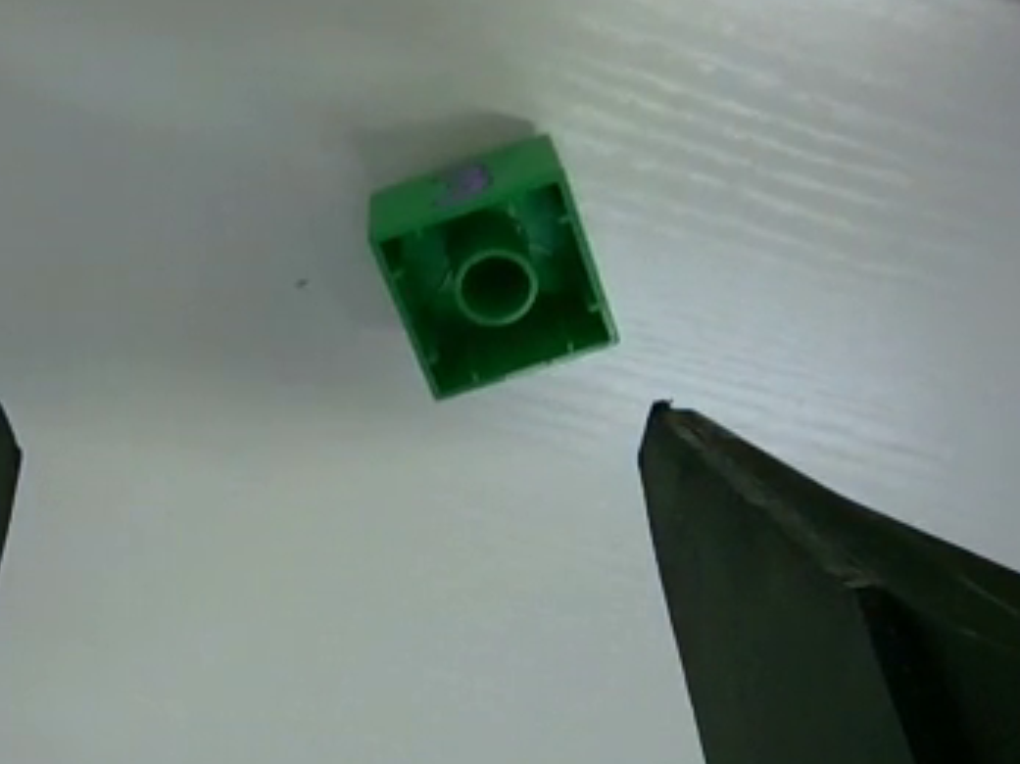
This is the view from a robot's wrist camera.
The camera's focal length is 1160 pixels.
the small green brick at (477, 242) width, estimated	3.1 cm.
